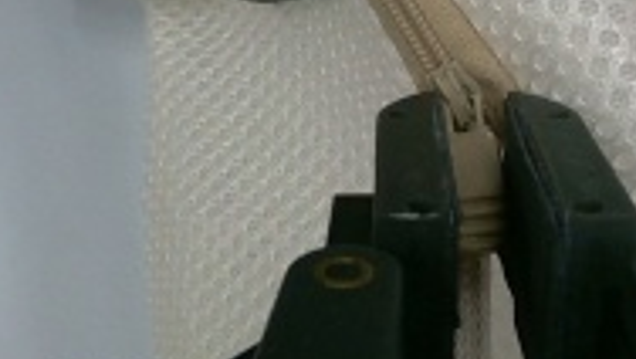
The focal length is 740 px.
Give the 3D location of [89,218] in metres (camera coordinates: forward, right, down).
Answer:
(0.170, -0.049, 0.008)

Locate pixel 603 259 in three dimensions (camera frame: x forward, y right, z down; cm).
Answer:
(7.1, 2.8, 0.8)

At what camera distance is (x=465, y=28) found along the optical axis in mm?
95

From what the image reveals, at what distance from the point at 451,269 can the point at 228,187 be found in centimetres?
6.9

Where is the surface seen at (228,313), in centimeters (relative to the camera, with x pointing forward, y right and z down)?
(14.1, -1.6, 2.4)

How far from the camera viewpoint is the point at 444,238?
75 mm

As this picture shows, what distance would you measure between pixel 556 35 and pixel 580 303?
0.036 m

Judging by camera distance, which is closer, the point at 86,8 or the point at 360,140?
the point at 360,140

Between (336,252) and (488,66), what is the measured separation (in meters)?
0.038

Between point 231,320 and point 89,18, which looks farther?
point 89,18

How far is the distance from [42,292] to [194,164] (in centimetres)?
5.3

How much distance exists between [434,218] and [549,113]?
25 millimetres

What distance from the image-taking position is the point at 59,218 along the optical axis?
0.561ft

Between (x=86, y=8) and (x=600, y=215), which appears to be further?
(x=86, y=8)

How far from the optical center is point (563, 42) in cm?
9.1

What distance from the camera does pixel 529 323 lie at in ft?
0.267

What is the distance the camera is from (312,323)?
0.214 feet

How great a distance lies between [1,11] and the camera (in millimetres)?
178

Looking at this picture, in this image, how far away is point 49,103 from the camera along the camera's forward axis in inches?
6.86

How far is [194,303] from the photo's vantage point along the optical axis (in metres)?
0.146

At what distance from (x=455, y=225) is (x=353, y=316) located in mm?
17

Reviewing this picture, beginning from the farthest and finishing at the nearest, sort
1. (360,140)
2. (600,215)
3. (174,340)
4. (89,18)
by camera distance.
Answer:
(89,18) > (174,340) > (360,140) > (600,215)

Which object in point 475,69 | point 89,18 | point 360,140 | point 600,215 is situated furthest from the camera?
point 89,18
